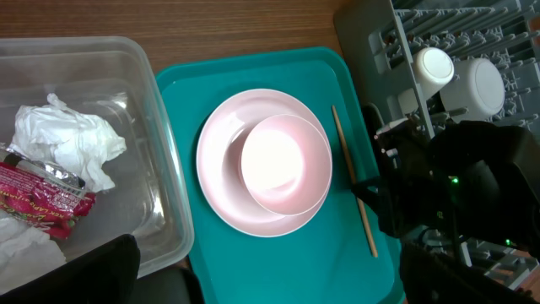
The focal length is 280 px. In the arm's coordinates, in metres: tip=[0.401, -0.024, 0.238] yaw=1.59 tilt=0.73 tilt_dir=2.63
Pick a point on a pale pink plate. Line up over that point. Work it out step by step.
Pale pink plate: pixel (259, 104)
Going straight down, the gripper lands at: (197, 218)
Offset right in the image ≈ 0.087 m
Offset up in the image ≈ 0.139 m
Image right, in the arm's axes = (cos(yaw), sin(yaw)) = (cos(1.59), sin(1.59)) = (-0.019, 1.000)
Image up, in the arm's axes = (-sin(yaw), cos(yaw)) = (-1.000, -0.019)
Move = offset right × image right + offset up × image up = 0.087 × (-0.019, 1.000) + 0.139 × (-1.000, -0.019) = (-0.141, 0.084) m
Goal = tip + move = (0.401, -0.024) + (-0.141, 0.084) = (0.260, 0.060) m
Length of the move = √((-0.141)² + 0.084²) = 0.164 m
Lined up before moving (within 0.02 m)? 0.164 ≥ 0.02, so no
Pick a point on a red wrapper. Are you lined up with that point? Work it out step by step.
Red wrapper: pixel (40, 201)
Going straight down, the gripper lands at: (197, 218)
Offset right in the image ≈ -0.122 m
Offset up in the image ≈ 0.013 m
Image right, in the arm's axes = (cos(yaw), sin(yaw)) = (cos(1.59), sin(1.59)) = (-0.019, 1.000)
Image up, in the arm's axes = (-sin(yaw), cos(yaw)) = (-1.000, -0.019)
Move = offset right × image right + offset up × image up = -0.122 × (-0.019, 1.000) + 0.013 × (-1.000, -0.019) = (-0.011, -0.122) m
Goal = tip + move = (0.401, -0.024) + (-0.011, -0.122) = (0.390, -0.146) m
Length of the move = √((-0.011)² + (-0.122)²) = 0.122 m
Lined up (within 0.02 m)? 0.122 ≥ 0.02, so no
